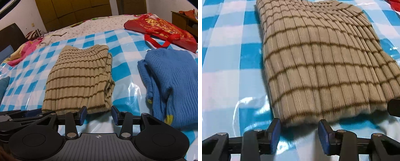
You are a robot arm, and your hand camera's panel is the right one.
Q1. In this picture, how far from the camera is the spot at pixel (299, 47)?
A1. 186mm.

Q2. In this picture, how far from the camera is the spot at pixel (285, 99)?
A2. 158mm.

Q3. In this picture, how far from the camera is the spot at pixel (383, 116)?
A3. 199mm.

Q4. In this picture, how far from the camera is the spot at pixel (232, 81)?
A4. 195mm.

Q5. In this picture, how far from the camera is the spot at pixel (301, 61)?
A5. 178mm.

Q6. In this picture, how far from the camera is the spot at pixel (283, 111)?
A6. 154mm.

